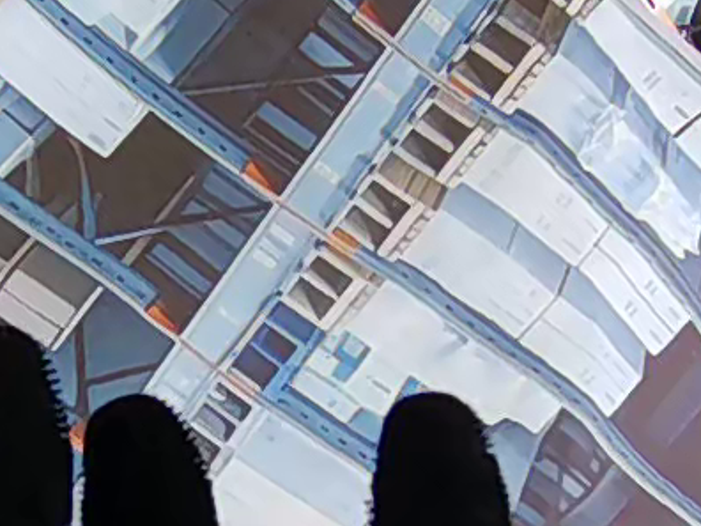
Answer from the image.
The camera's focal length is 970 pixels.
In camera coordinates, the spot at [358, 280] has a depth of 68.6 cm.
The distance between the camera and the spot at [429, 204] comes out to 76.9 cm.
From the lens, the spot at [333, 348] is about 64.3 cm away.
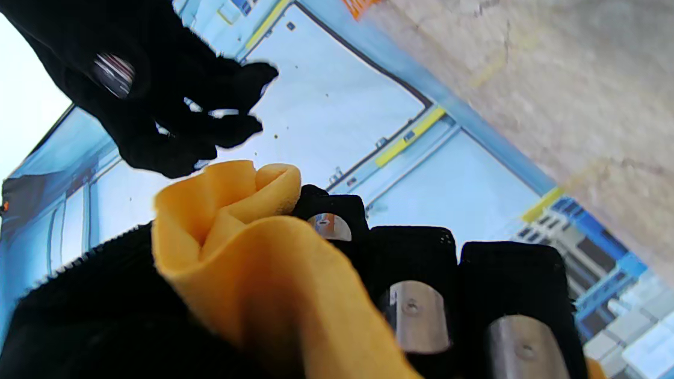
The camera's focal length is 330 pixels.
In camera coordinates, the spot at [537, 76] has a depth of 30.2 cm.
The distance between the camera and the spot at [596, 326] comes out to 36.3 cm.
From the lens, the spot at [162, 155] is about 18.6 cm away.
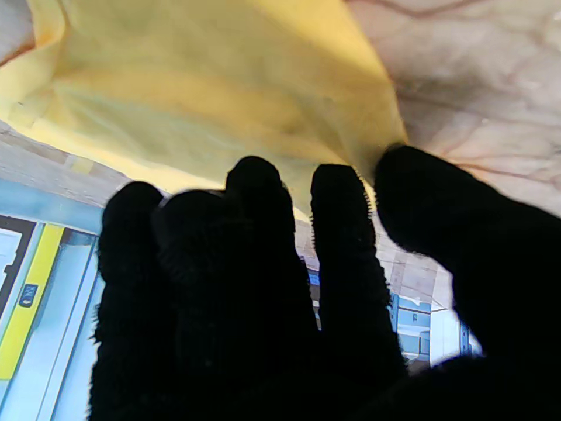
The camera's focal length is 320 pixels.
In camera coordinates, the spot at [79, 28] has a depth of 7.0 cm.
The distance between the camera and the spot at [42, 151] comes out to 18.4 cm.
From the lens, the spot at [47, 62] is about 8.2 cm away.
